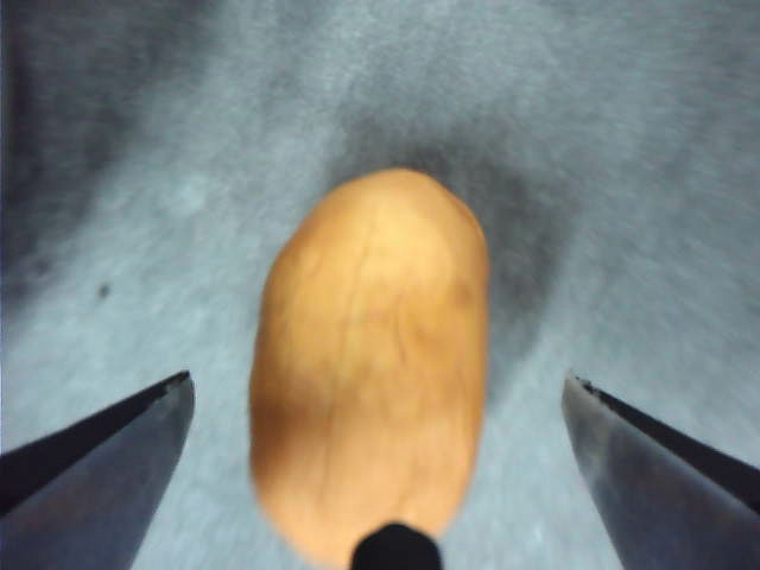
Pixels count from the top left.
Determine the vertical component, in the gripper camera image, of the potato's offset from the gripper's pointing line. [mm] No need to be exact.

Up by 17 mm.

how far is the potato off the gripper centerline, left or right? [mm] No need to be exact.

Left by 4 mm.

